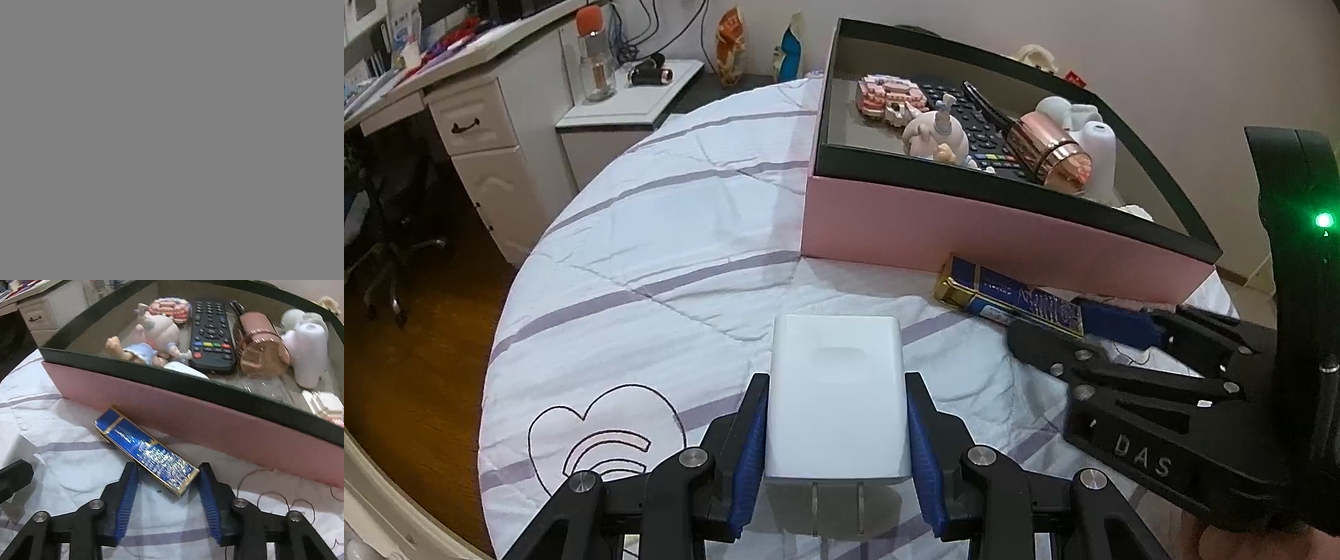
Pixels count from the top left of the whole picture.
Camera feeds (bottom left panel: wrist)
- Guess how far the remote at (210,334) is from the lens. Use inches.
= 7.1
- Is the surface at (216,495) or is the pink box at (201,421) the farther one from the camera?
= pink box at (201,421)
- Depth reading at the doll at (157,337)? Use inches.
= 6.0
